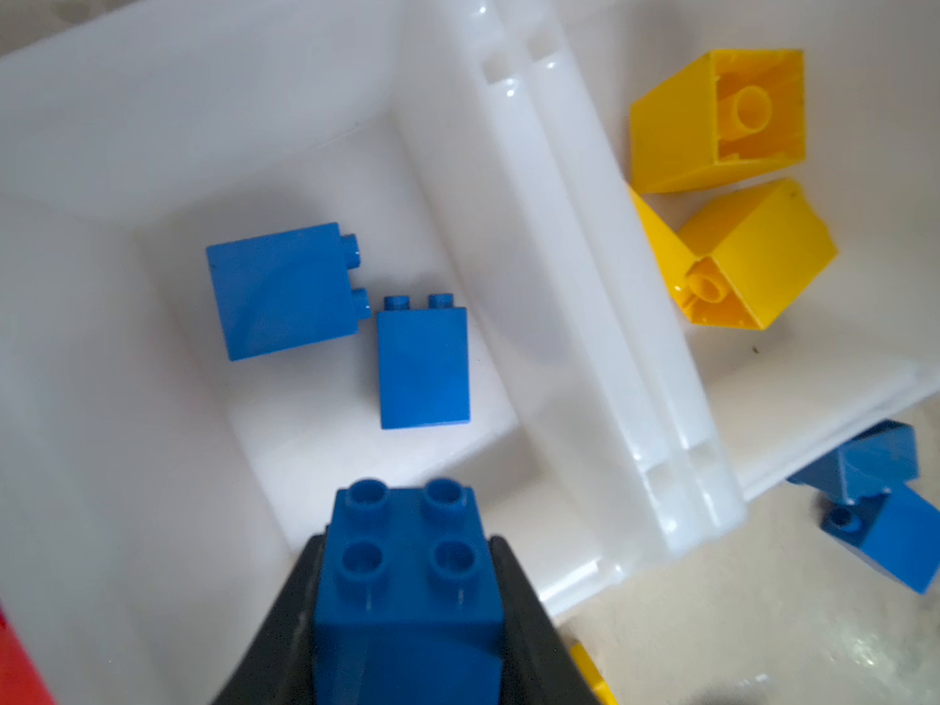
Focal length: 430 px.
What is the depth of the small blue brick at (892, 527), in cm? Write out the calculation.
Physical size ≈ 3.2 cm
Opposite edges: (870, 561), (916, 493)
Size in the image = √((916 − 870)² + (561 − 493)²) = 82 px
Depth = focal length × physical size ÷ size in the image = 430 × 3.2 ÷ 82 = 16.8 cm
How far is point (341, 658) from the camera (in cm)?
7.0
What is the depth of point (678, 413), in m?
0.091
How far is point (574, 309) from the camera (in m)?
0.090
